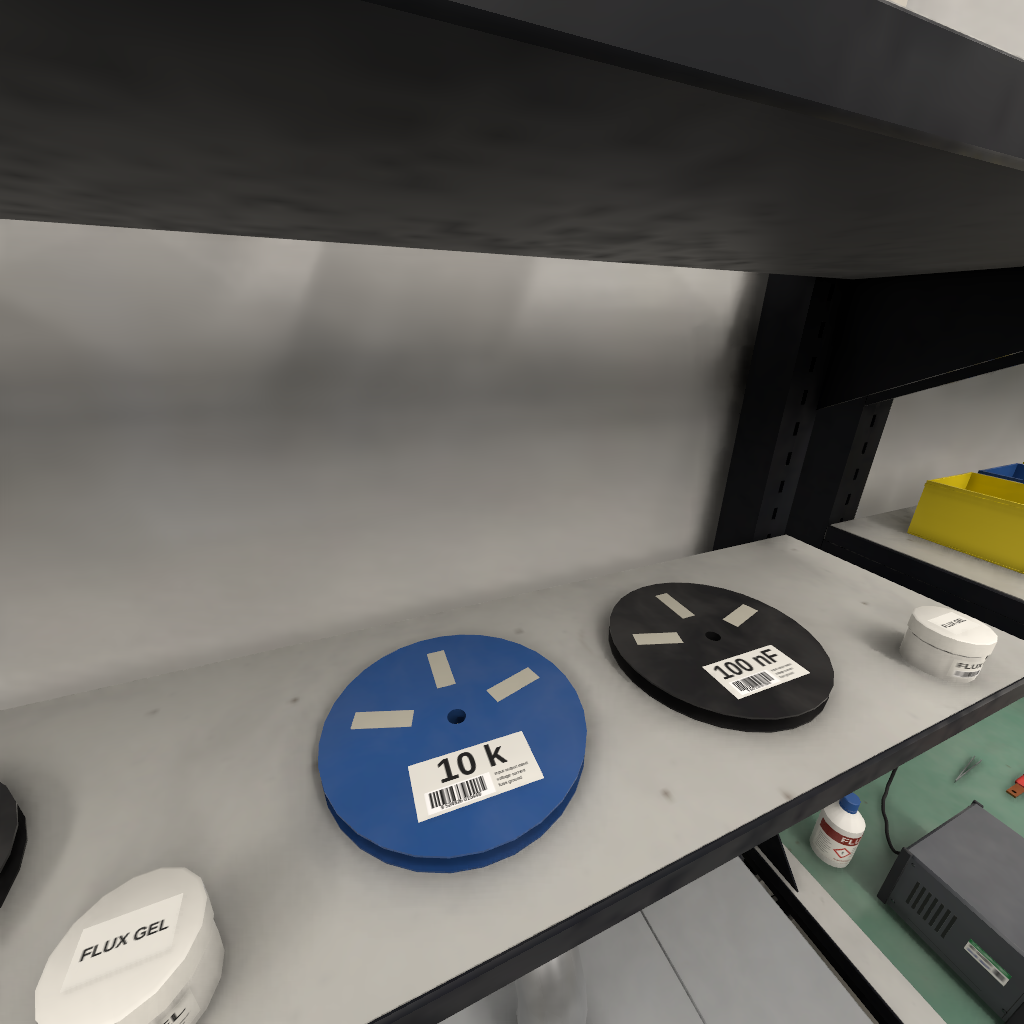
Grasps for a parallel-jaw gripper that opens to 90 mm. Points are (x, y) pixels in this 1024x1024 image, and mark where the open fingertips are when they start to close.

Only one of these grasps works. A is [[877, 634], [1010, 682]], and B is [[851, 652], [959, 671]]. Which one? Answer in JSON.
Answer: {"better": "A", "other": "finger_hits_object"}

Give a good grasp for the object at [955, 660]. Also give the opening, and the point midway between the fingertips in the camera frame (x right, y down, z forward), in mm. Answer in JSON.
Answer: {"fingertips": [[886, 632], [1001, 677]], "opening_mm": 74, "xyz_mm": [363, 120, 383]}

